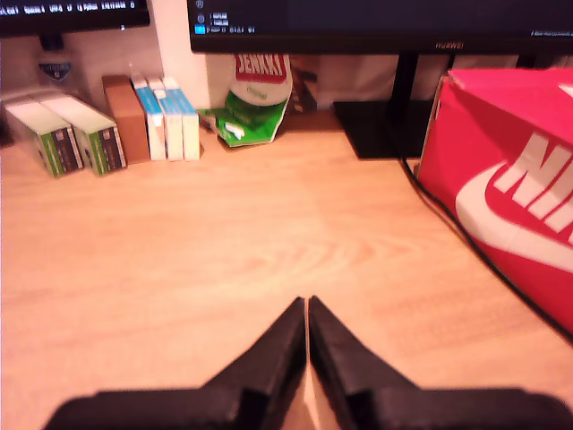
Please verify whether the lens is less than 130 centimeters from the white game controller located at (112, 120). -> I can't spot any white game controller.
Point to a monitor stand. -> (384, 126)
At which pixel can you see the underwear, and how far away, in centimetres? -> I can't find the underwear in this picture.
camera to the spot at pixel (354, 75) distance pls -> roughly 58.2 centimeters
Where in the image can you see the red shoebox? -> (509, 197)
